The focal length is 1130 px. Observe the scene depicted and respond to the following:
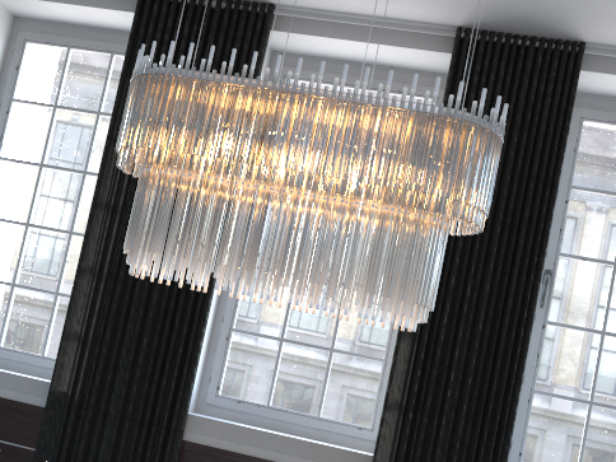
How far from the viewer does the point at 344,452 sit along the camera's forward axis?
5.37 metres

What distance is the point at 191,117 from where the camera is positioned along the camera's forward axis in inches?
143

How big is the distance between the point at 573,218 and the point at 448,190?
2437mm

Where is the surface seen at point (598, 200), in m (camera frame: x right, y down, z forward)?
(1.43, -0.15, 5.78)

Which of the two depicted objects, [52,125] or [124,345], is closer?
[124,345]

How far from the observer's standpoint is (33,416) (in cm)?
562

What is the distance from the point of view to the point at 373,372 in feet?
18.9

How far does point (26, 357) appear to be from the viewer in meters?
6.02

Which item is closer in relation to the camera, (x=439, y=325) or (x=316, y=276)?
(x=316, y=276)

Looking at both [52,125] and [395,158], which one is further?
[52,125]

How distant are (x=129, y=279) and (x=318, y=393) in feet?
3.72

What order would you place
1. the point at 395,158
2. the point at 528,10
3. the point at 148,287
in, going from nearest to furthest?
1. the point at 395,158
2. the point at 528,10
3. the point at 148,287

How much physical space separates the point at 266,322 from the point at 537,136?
5.40ft

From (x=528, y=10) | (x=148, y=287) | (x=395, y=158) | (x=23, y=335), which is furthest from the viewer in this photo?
(x=23, y=335)

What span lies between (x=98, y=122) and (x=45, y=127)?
0.32 m

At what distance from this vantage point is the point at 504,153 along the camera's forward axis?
5438 millimetres

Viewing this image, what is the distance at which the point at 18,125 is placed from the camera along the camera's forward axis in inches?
248

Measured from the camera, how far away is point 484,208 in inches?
142

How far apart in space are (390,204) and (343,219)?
0.53 feet

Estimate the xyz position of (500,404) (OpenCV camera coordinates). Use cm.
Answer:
(87, 79, 522)

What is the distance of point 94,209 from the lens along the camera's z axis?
18.7 feet

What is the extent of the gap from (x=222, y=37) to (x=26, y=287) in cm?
174

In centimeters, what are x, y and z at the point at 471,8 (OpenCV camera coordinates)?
(74, -102, 530)
